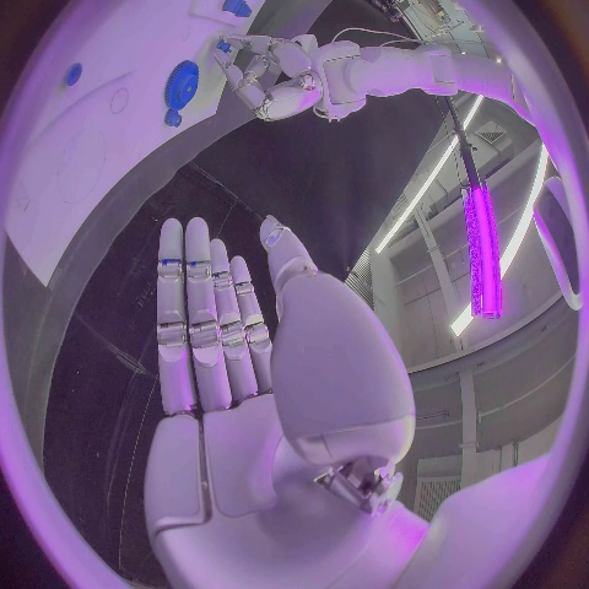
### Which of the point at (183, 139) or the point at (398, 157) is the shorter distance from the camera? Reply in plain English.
Looking at the point at (183, 139) and the point at (398, 157), the camera sits closer to the point at (183, 139).

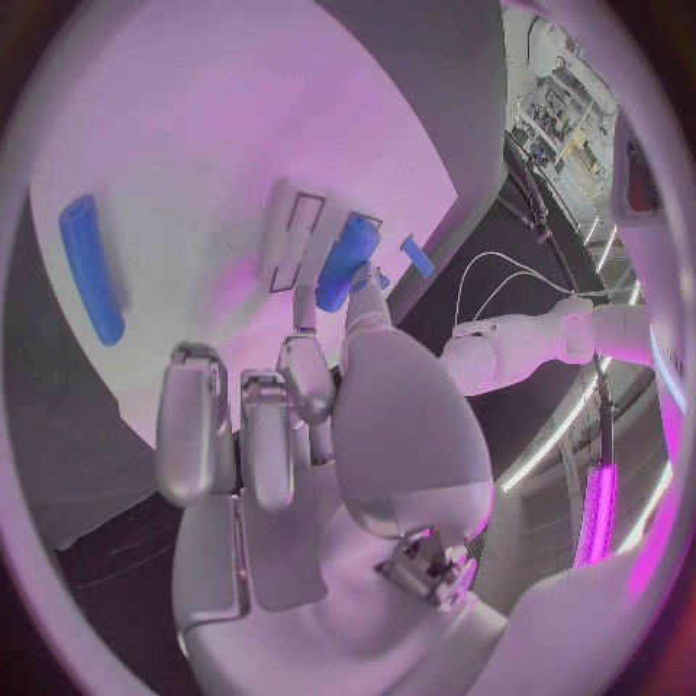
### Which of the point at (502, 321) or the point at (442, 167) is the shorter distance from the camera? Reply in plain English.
Looking at the point at (502, 321) and the point at (442, 167), the camera sits closer to the point at (442, 167).

